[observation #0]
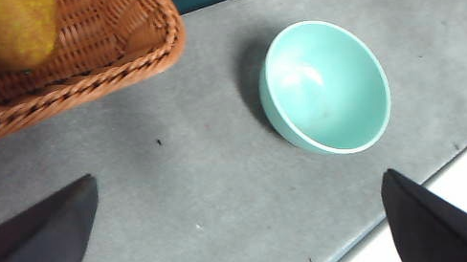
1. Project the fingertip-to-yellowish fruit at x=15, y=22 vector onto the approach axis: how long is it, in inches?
6.9
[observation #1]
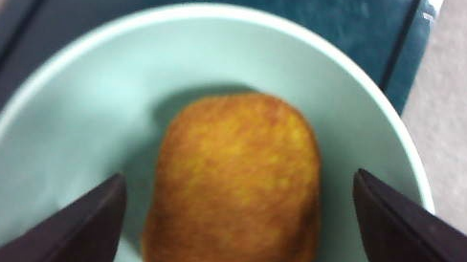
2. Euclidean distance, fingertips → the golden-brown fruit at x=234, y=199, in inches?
0.5
